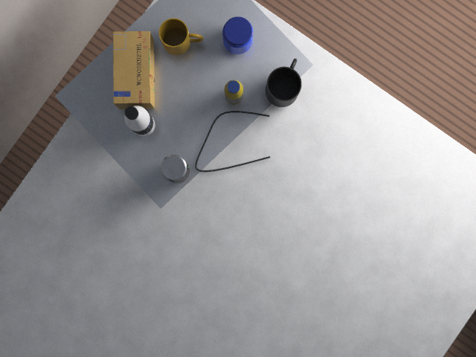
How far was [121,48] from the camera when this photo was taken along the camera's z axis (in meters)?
1.874

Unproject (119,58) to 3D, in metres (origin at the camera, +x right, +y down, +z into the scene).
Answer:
(-0.298, -0.302, 1.873)

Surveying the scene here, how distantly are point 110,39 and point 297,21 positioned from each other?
2.267 ft

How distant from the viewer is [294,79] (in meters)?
1.935

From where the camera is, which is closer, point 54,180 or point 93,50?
point 54,180

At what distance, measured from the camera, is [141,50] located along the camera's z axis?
73.78 inches

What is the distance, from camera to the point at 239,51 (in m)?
1.934

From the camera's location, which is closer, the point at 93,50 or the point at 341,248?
the point at 341,248

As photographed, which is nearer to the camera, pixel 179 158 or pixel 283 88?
pixel 179 158

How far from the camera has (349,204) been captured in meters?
1.949

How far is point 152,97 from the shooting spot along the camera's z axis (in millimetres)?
1904

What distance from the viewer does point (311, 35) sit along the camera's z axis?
8.974 ft

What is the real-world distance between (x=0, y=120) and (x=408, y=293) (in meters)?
1.409

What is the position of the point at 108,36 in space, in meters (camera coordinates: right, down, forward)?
(-0.476, -0.520, 2.734)

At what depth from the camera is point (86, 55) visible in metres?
2.731

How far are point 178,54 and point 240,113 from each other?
225 millimetres

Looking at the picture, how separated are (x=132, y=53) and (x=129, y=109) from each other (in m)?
0.213
